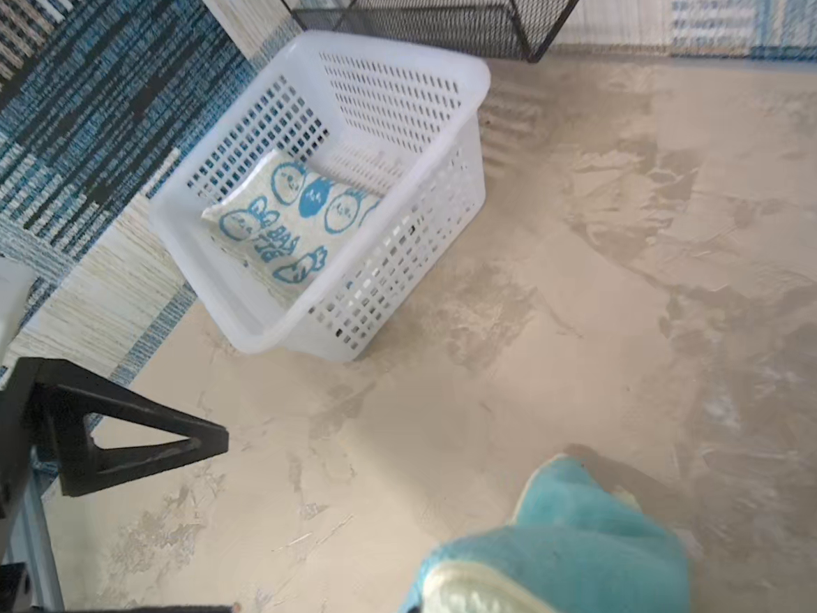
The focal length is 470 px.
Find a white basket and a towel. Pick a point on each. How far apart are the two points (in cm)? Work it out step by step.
White basket: pixel (369, 107), depth ≈ 50.6 cm
Towel: pixel (290, 215), depth ≈ 53.9 cm
Offset in the image plane ≈ 13.6 cm
Depth offset = 53.9 − 50.6 = 3.3 cm
Distance = √(offset in the image plane² + depth offset²) = √(13.6² + 3.3²) = 14.0 cm
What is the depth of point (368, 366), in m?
0.413
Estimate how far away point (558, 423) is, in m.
0.311
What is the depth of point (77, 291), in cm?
58.7
